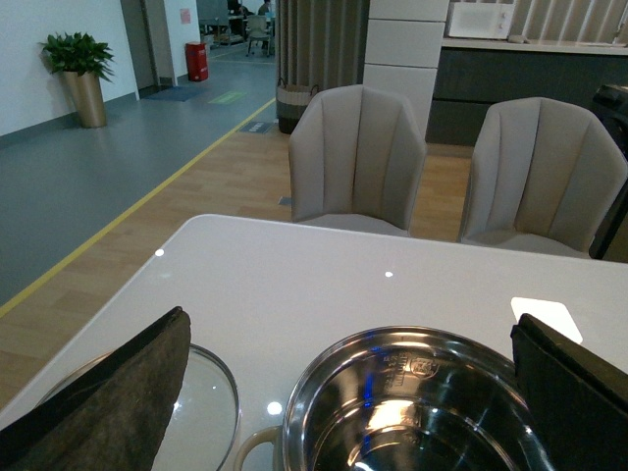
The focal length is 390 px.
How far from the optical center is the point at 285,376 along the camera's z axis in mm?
510

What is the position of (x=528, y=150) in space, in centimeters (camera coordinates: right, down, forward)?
(70.8, -29.7, 128.1)

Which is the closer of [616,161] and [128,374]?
[128,374]

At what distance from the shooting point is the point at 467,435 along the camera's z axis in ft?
1.215

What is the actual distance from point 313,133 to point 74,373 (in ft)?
3.491

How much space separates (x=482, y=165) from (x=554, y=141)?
238 millimetres

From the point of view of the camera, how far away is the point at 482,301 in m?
0.652

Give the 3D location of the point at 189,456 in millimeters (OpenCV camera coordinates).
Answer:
(-132, 231, 416)

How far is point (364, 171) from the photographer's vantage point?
56.27 inches

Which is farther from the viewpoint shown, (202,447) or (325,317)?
(325,317)

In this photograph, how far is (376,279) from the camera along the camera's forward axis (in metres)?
0.703

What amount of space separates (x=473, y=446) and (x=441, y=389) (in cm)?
6.0

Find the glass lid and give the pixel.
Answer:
[211, 393]

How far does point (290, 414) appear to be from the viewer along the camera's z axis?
314 mm

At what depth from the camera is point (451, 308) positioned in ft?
2.089

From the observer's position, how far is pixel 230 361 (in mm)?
531

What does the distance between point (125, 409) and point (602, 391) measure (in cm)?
8.9
